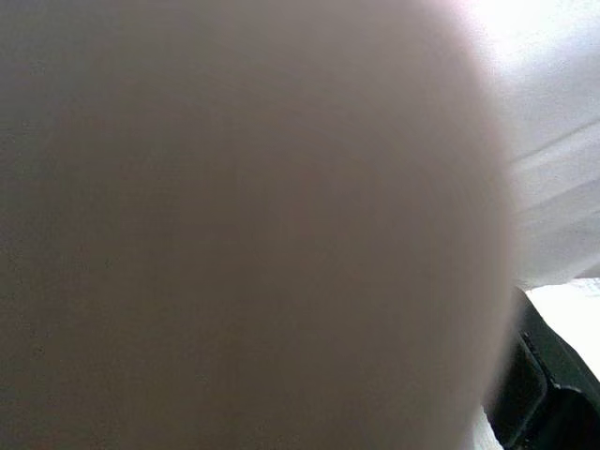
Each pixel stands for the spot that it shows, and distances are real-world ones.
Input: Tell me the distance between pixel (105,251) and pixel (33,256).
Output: 1.1 centimeters
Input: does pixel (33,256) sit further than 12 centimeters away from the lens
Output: no
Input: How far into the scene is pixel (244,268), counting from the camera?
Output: 6.5 centimeters
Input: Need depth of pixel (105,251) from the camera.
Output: 6.2 centimeters
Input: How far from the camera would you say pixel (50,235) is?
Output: 6.8 centimeters
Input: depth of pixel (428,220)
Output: 7.3 centimeters
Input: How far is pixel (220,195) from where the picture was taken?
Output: 6.6 centimeters
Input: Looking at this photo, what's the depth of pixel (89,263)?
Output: 6.1 centimeters
